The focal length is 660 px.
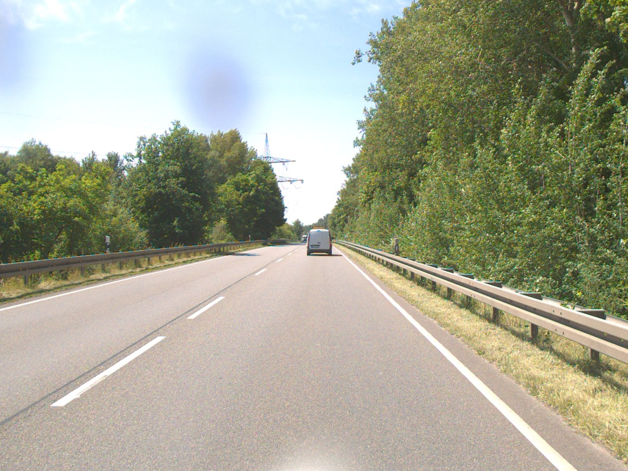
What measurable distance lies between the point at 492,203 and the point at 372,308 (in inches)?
181

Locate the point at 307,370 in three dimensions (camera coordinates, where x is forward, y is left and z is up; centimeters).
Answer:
(735, 7, -143)

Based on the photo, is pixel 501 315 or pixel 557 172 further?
pixel 557 172

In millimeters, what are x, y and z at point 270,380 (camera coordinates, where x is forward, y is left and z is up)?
(6950, 457, -1446)

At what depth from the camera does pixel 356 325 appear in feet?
35.9

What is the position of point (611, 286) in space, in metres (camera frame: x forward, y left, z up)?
(11.40, -5.23, -0.85)

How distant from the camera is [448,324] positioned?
35.5 ft

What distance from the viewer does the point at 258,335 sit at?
389 inches

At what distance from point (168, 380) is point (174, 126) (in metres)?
43.5

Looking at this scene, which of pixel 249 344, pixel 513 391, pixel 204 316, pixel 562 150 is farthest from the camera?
pixel 562 150

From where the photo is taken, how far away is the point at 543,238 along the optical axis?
13201 mm

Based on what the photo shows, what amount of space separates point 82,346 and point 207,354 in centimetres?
182

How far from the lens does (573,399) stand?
5.77 m

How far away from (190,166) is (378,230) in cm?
1413

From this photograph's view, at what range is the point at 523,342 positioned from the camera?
328 inches

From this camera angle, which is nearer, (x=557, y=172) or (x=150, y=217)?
(x=557, y=172)

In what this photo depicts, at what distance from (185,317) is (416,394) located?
22.0 feet

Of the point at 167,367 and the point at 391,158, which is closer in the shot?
the point at 167,367

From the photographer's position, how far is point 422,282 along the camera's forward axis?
18681mm

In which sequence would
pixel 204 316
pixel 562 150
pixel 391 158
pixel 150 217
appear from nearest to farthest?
1. pixel 204 316
2. pixel 562 150
3. pixel 150 217
4. pixel 391 158

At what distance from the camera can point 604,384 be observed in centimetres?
614

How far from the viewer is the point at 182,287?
59.3ft

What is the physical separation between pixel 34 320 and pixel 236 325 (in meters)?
3.51
